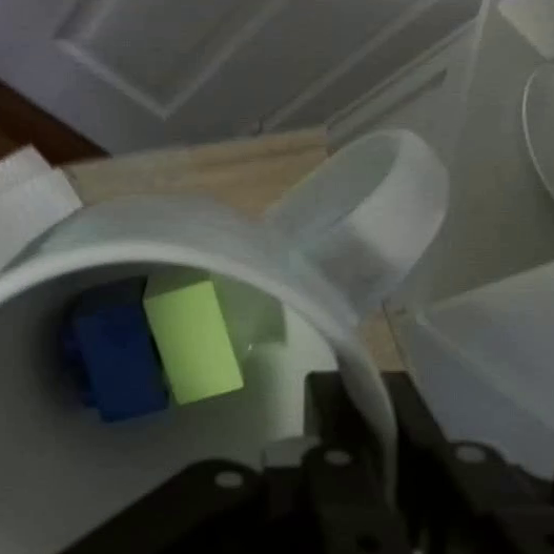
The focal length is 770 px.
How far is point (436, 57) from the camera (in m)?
0.814
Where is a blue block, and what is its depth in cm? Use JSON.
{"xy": [104, 342], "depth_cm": 20.4}
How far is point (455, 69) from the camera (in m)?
0.756
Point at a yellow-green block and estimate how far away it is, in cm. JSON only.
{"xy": [184, 313], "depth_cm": 20.3}
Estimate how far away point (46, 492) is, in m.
0.191
